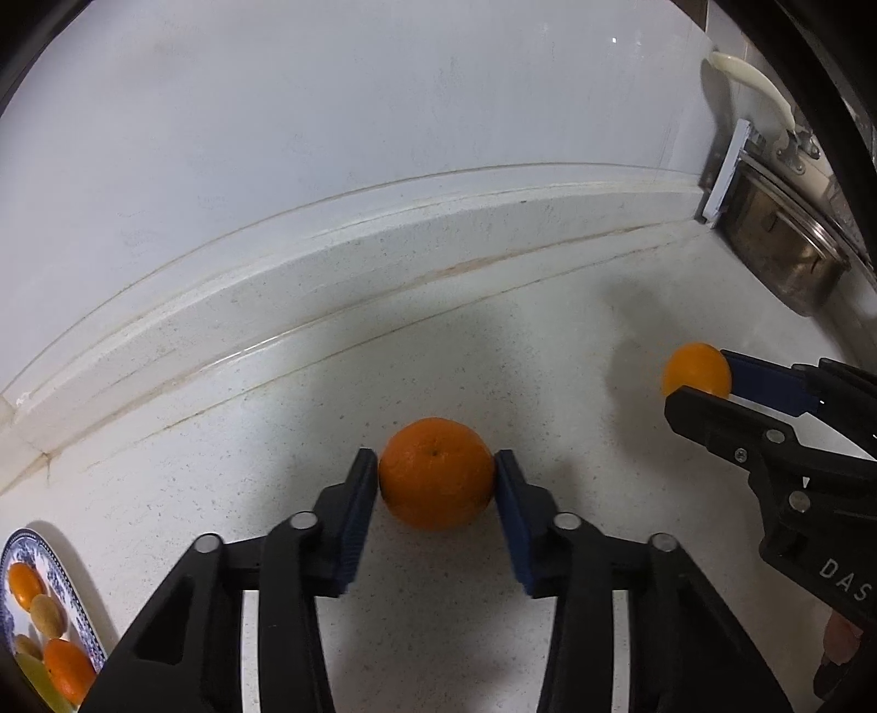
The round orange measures 3.8 cm across.
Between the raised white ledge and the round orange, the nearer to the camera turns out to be the round orange.
